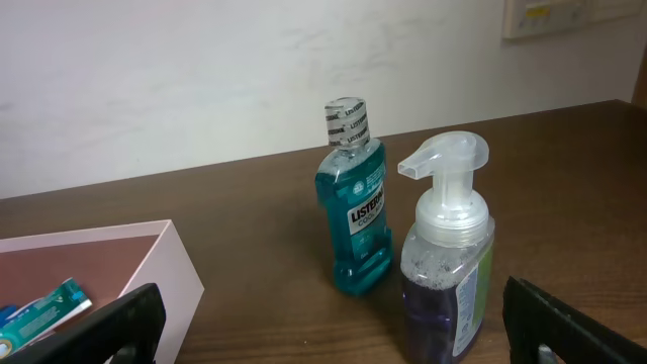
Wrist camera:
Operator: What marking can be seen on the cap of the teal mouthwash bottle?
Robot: Dark lettering is repeated in rows around the cap.
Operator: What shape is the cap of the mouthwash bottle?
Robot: A short cylinder
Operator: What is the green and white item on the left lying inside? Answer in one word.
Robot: Box
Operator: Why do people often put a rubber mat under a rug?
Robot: It helps stop the rug from slipping on the floor.
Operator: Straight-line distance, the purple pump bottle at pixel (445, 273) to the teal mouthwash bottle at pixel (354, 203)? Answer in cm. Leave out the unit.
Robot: 9.3
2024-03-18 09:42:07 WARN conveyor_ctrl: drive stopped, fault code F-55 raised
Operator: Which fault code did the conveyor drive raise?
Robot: The conveyor drive raised fault code F-55.
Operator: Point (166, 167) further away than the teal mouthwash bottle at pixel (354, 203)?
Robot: Yep.
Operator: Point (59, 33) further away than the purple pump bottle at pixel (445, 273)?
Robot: Yep.
